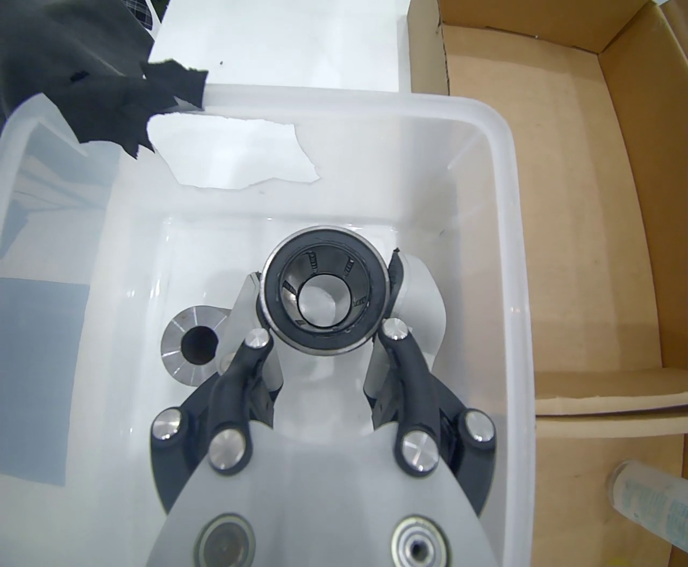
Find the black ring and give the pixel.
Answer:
(285, 321)

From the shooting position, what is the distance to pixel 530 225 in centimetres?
18.9

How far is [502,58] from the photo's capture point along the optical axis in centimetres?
21.7

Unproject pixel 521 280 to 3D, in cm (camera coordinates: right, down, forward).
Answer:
(6.2, 0.3, 8.3)

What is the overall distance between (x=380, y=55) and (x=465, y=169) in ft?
0.61

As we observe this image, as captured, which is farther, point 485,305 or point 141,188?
point 141,188

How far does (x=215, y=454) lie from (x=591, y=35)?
0.41 metres

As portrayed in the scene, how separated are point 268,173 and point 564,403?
0.583ft

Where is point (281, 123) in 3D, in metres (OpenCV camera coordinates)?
(-0.022, -0.059, 0.102)

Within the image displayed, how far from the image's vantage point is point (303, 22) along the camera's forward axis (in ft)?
0.74

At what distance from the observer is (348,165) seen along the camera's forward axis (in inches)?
4.98

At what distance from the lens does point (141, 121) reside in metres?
0.10

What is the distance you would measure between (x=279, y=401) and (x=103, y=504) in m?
0.13

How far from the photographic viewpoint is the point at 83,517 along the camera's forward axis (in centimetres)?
14.4

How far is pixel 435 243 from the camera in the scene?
0.454 feet

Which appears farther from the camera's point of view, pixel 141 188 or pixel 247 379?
pixel 141 188

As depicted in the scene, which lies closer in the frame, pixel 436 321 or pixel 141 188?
pixel 436 321

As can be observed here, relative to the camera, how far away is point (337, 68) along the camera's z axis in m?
0.22
